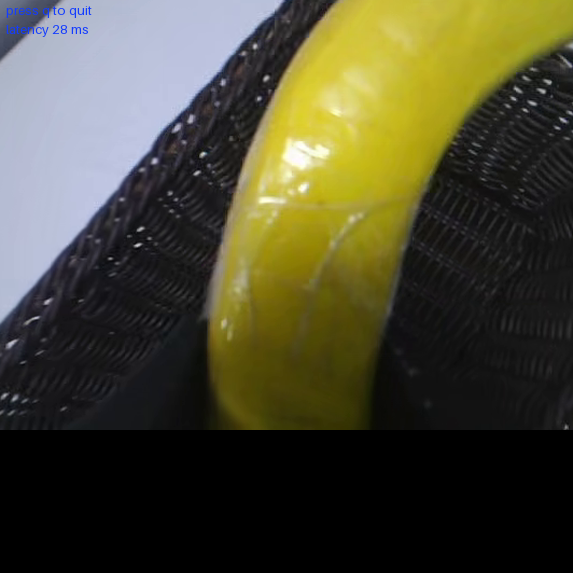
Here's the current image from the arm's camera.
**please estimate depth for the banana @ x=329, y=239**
8.4 cm

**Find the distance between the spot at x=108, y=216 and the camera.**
24.4 cm

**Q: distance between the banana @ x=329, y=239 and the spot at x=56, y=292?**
19.0 cm

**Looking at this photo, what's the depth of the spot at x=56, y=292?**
23.6 cm

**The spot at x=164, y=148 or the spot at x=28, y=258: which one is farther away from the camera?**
The spot at x=28, y=258

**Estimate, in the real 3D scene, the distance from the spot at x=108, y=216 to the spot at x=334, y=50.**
18.5 cm

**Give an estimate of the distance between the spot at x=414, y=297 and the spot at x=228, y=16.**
20.8 cm

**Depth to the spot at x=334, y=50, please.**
8.5 cm

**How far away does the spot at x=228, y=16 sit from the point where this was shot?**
33.9 cm

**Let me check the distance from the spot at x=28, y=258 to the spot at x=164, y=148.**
12.1 cm

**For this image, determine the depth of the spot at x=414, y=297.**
28.3 cm

